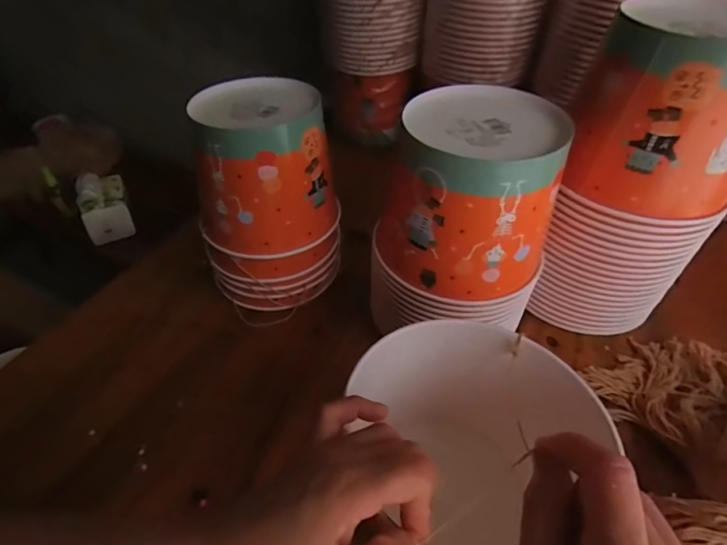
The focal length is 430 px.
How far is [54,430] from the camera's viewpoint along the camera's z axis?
0.382m

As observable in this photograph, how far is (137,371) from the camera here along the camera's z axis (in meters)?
0.435

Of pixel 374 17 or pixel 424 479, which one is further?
pixel 374 17

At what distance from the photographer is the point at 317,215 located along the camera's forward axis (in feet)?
1.482

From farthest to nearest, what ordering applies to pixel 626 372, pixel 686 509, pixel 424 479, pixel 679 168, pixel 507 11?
1. pixel 507 11
2. pixel 626 372
3. pixel 679 168
4. pixel 686 509
5. pixel 424 479

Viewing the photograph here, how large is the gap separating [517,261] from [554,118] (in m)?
0.119

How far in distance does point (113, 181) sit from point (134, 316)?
551 millimetres

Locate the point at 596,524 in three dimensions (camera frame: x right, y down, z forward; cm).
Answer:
(9.6, 10.6, 19.2)

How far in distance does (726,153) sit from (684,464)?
10.02 inches

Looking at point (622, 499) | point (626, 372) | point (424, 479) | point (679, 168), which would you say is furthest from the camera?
point (626, 372)

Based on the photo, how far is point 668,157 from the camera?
14.23 inches

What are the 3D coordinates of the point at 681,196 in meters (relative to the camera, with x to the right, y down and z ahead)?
(0.256, -0.062, 0.381)

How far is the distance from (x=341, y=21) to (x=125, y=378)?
57.1cm

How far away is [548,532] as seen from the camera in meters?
0.206

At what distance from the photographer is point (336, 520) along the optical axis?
199 mm

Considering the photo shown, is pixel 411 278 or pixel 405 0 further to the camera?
pixel 405 0

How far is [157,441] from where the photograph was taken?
1.290 ft

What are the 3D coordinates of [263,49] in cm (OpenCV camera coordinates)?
(-25.4, -55.9, 106.1)

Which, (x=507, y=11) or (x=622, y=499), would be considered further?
(x=507, y=11)

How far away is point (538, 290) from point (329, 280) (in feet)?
0.769

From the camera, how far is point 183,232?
21.52 inches

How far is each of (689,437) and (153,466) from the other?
46.9 cm

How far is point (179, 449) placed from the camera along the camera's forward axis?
388 millimetres
